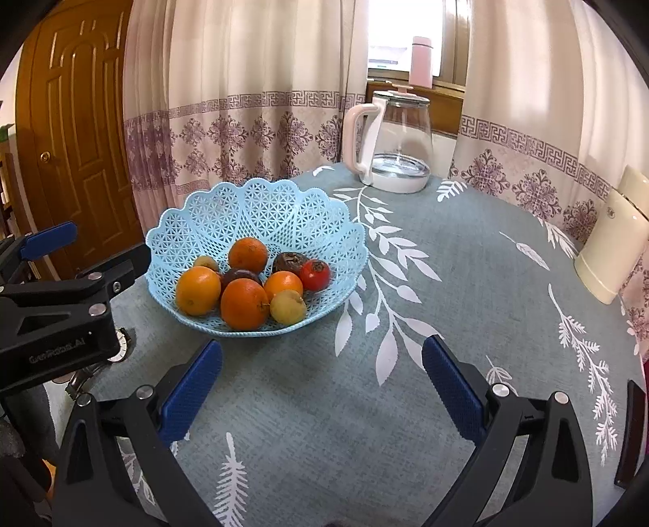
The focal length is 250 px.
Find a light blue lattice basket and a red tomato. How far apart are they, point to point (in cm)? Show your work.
Light blue lattice basket: pixel (289, 218), depth ≈ 30.0 cm
Red tomato: pixel (314, 275), depth ≈ 21.7 cm
Gap in the image plane ≈ 7.5 cm
Depth gap = 30.0 - 21.7 = 8.3 cm
Total distance = √(gap in the image plane² + depth gap²) = √(7.5² + 8.3²) = 11.2 cm
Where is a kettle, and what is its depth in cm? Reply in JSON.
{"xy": [395, 159], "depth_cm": 46.3}
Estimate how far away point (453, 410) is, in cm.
7.4
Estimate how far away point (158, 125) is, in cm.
96.2
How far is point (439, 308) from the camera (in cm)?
23.0
